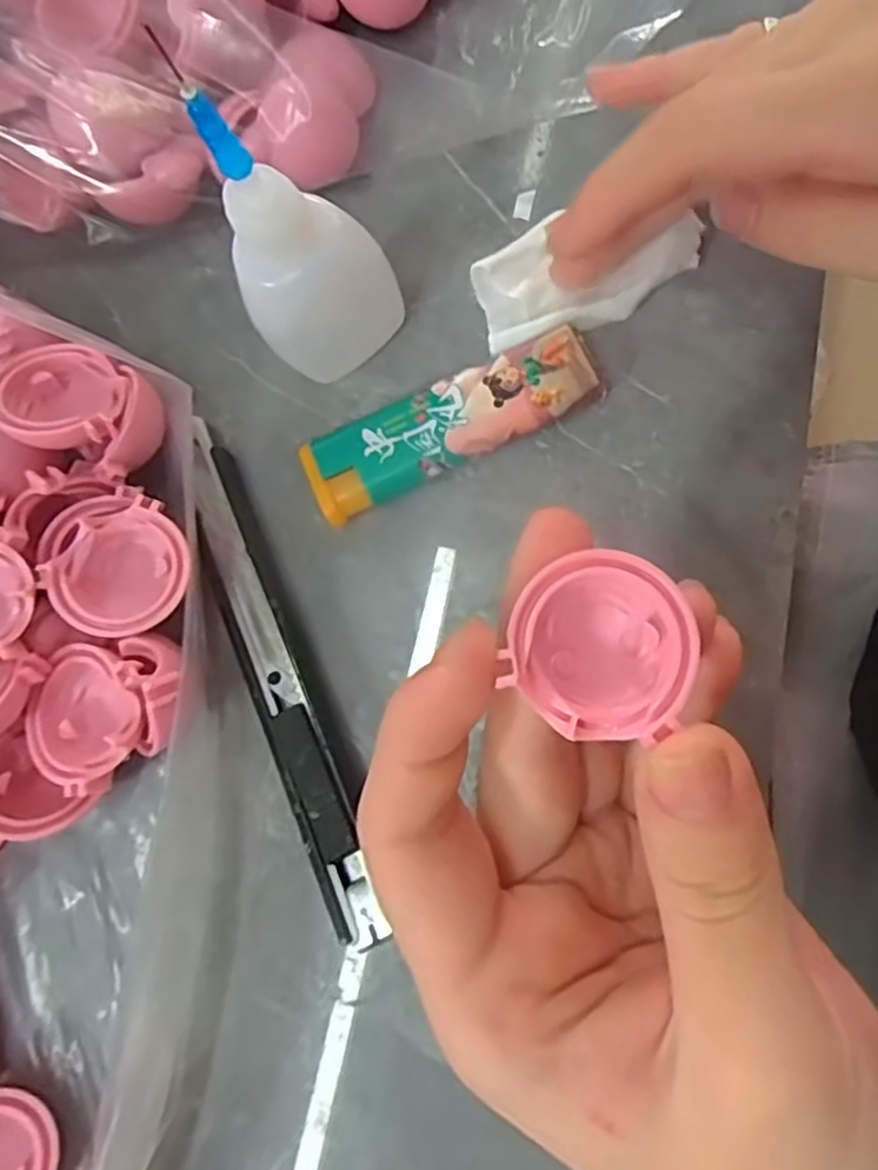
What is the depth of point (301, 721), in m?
0.18
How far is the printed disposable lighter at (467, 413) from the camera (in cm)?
20.0
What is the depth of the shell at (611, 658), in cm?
12.3
